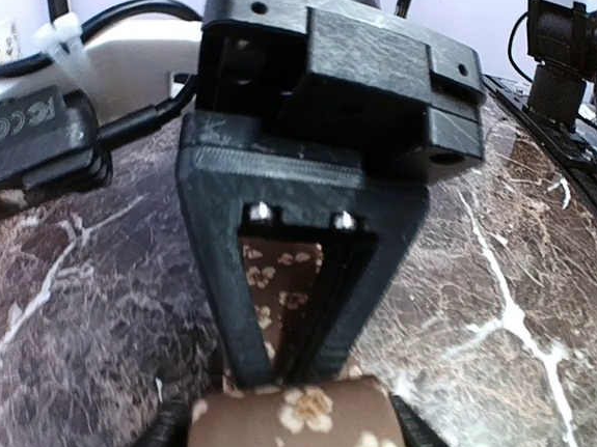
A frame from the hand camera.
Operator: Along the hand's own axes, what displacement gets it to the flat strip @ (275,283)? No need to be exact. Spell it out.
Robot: zero centimetres left / one centimetre up / six centimetres forward
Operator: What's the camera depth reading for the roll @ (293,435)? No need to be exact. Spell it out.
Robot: six centimetres
